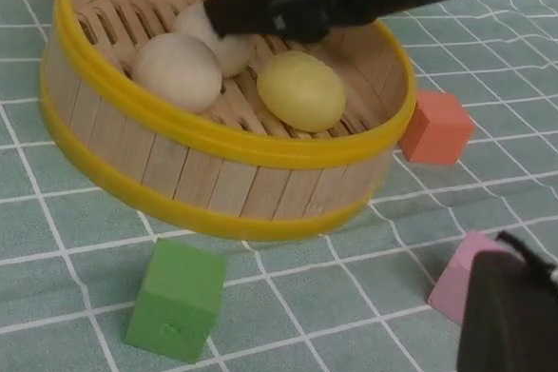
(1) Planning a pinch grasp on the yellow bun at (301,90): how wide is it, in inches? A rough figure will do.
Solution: 2 in
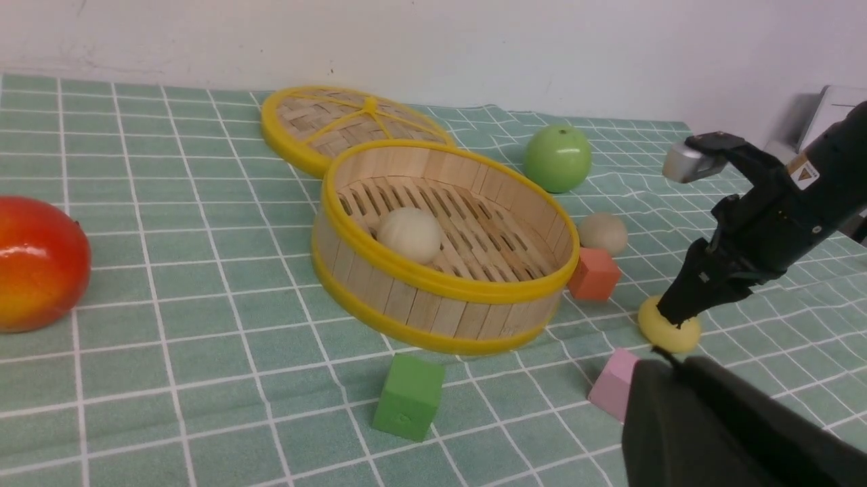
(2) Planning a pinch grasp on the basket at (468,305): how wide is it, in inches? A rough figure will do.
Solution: 8 in
